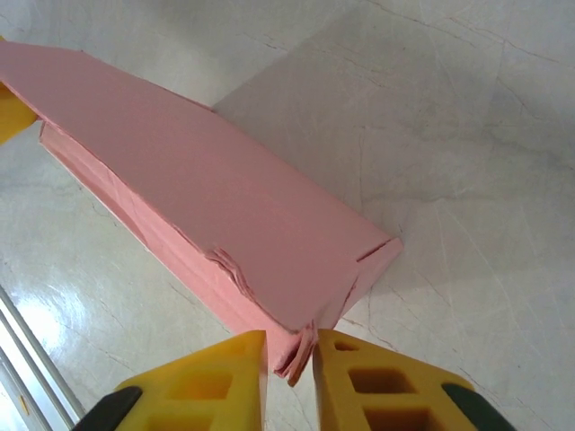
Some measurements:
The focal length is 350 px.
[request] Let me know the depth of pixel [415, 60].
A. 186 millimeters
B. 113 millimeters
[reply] A
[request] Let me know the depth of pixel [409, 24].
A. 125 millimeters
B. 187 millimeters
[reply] B
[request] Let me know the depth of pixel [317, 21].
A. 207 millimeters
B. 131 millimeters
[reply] A
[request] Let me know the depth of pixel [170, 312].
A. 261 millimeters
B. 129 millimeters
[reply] A
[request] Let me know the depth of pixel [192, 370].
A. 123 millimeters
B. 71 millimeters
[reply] B
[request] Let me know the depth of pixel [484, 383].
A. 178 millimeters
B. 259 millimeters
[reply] A
